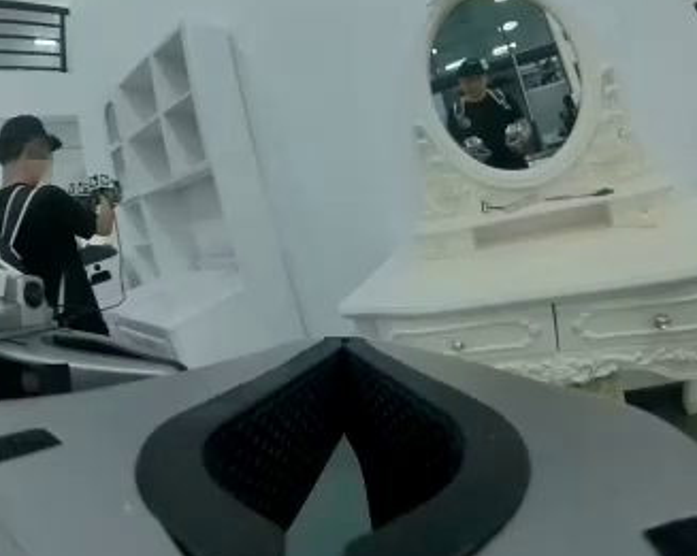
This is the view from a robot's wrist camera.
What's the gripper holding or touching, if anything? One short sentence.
The gripper isn't holding anything.
Give me the depth of the surface at (559,86). Report lengths in cm. No need to be exact.
69
From where the camera stands, is the surface at (248,214) or the surface at (369,103) closer?
surface at (369,103)
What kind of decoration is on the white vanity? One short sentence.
The white vanity has ornate carved scrollwork on it.
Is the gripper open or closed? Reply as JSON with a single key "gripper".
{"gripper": "closed"}
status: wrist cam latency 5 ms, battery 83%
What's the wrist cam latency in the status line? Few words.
5 ms
What depth would a depth sensor at the camera report for the table at (591,271)? Report lengths in cm. No need to be exact.
57
Is the surface at (267,333) nearer than 80 cm to the camera or not? Reply YES or NO.
NO
